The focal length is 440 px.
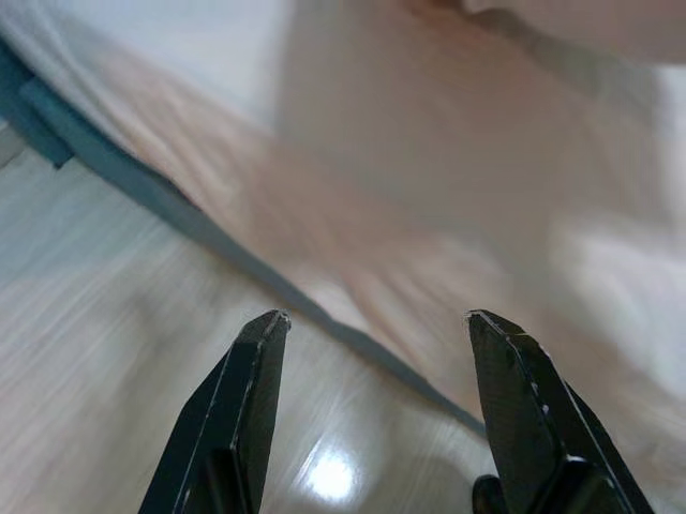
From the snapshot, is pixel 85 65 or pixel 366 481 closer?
pixel 85 65

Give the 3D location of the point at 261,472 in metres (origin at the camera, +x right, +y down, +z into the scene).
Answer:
(-0.017, 0.042, 0.084)

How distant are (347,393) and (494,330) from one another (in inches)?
23.41

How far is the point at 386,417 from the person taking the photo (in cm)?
65.4

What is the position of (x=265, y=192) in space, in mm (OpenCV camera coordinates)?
(-74, -58, 395)

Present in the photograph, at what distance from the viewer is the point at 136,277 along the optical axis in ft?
2.270

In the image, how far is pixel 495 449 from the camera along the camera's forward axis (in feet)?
0.296

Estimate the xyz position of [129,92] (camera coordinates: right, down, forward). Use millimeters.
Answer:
(-205, -154, 410)

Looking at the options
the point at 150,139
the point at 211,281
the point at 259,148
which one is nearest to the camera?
the point at 259,148

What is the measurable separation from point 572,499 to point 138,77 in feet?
1.443

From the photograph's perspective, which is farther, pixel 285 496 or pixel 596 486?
pixel 285 496

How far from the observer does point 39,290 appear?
66.3 centimetres

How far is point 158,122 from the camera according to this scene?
0.415m

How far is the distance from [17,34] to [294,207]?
1.160ft

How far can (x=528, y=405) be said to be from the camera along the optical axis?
7.8 centimetres

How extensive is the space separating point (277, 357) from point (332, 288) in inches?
13.18

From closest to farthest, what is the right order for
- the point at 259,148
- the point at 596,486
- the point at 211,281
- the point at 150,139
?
the point at 596,486 < the point at 259,148 < the point at 150,139 < the point at 211,281

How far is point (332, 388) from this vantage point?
660mm

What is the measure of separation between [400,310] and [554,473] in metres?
0.335

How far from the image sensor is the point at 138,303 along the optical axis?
675 mm

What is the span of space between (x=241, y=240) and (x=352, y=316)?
140 mm

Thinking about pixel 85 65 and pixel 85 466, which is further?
pixel 85 466

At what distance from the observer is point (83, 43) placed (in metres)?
0.403
